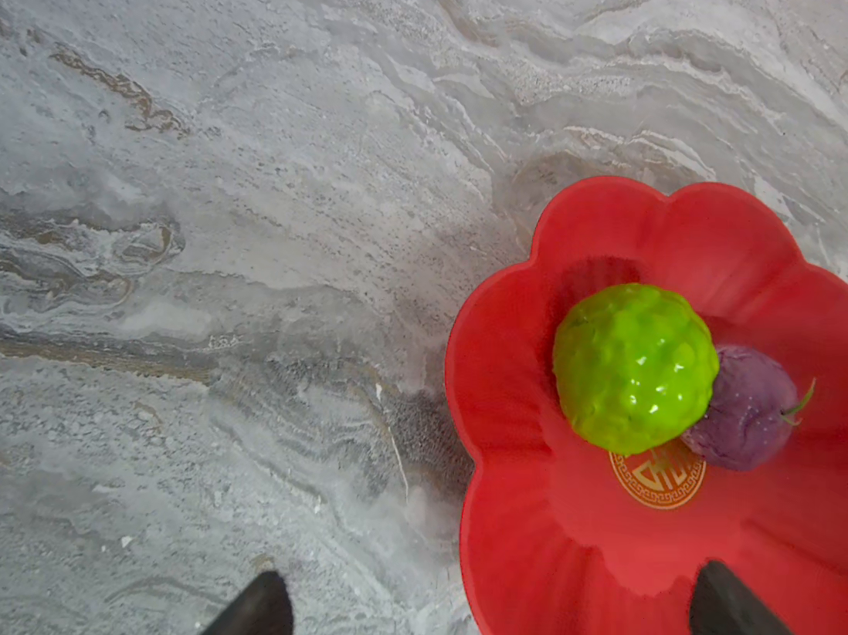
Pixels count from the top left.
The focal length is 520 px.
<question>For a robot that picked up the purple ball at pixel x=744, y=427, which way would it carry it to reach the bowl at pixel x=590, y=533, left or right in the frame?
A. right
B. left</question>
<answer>B</answer>
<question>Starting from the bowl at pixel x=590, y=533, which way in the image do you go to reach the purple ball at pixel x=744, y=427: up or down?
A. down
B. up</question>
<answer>B</answer>
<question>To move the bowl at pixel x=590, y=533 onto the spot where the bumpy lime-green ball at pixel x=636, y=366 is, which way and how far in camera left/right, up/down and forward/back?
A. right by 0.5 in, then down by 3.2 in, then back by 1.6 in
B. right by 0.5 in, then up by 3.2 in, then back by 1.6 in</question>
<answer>B</answer>
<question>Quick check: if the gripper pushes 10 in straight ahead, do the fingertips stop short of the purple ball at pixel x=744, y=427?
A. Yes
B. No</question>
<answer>B</answer>
